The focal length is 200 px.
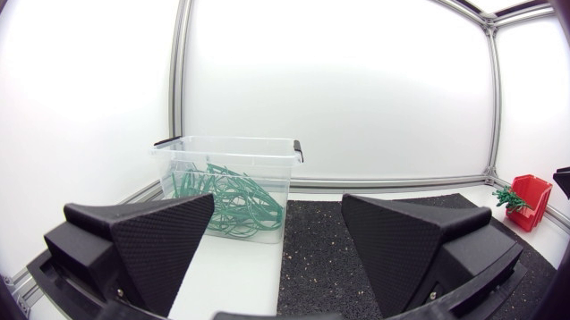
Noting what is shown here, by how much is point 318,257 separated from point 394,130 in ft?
1.632

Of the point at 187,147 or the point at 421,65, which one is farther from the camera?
the point at 421,65

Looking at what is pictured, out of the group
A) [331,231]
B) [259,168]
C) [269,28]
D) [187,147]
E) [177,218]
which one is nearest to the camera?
[177,218]

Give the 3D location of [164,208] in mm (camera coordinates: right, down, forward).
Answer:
(-42, 18, 61)

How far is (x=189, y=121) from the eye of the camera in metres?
0.619

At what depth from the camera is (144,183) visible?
0.462 metres

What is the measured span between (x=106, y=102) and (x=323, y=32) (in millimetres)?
624

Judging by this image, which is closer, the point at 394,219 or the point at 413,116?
the point at 394,219

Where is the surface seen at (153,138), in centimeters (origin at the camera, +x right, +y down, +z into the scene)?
(-38.1, -5.8, 49.8)

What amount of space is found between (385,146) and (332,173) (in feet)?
0.663

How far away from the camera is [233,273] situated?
0.905ft

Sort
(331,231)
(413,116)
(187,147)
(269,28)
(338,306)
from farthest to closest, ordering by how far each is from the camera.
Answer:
(413,116) → (269,28) → (187,147) → (331,231) → (338,306)

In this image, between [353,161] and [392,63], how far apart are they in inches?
14.08

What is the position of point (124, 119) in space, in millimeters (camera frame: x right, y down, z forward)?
(-383, -90, 368)

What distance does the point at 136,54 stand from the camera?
35.9cm

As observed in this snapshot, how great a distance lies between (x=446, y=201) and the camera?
47.2 cm

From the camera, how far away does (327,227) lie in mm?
402

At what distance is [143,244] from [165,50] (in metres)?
0.650

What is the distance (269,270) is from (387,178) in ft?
1.714

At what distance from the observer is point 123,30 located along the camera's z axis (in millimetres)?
283

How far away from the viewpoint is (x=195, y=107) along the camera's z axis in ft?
1.992

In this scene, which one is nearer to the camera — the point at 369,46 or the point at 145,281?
the point at 145,281

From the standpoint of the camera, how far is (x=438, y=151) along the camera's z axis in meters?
0.612
